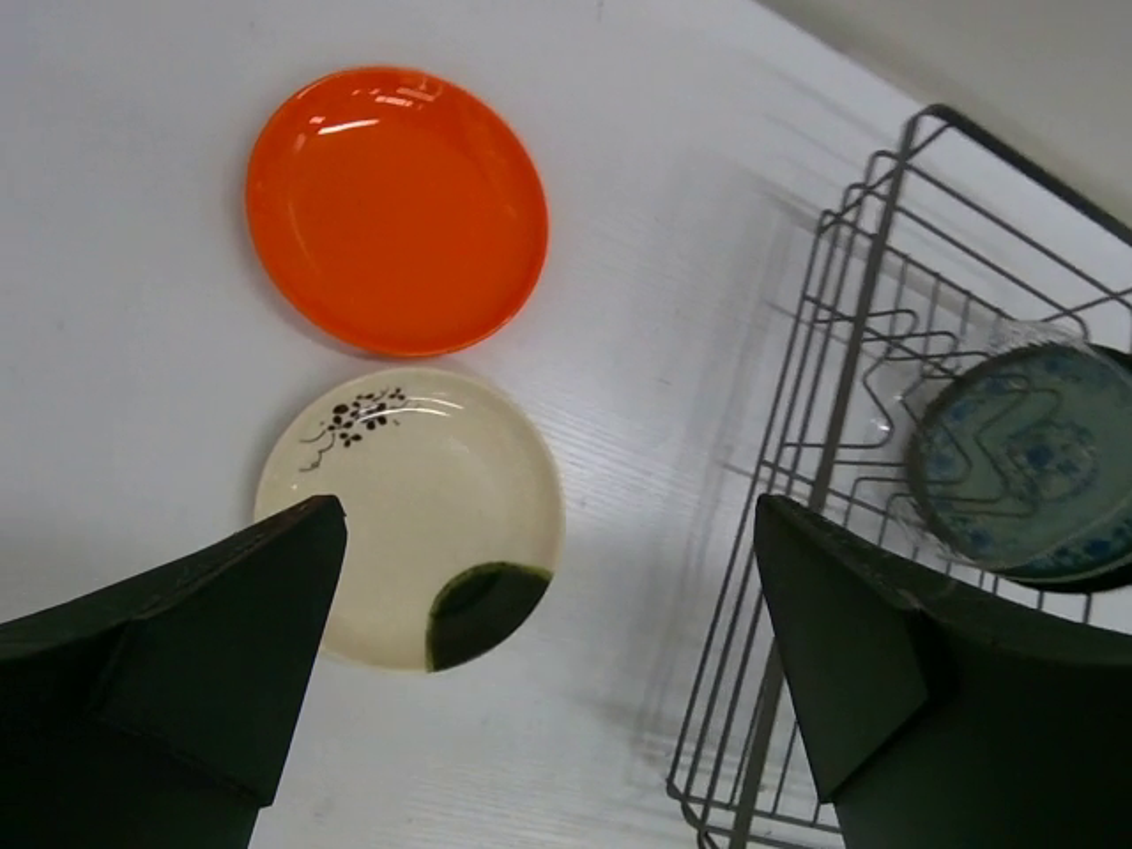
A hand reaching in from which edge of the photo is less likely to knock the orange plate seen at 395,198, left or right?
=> right
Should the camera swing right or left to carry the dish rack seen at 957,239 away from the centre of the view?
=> left
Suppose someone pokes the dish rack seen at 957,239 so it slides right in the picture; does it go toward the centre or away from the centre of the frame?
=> away from the centre
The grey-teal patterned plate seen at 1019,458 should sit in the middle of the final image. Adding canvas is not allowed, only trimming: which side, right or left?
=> left
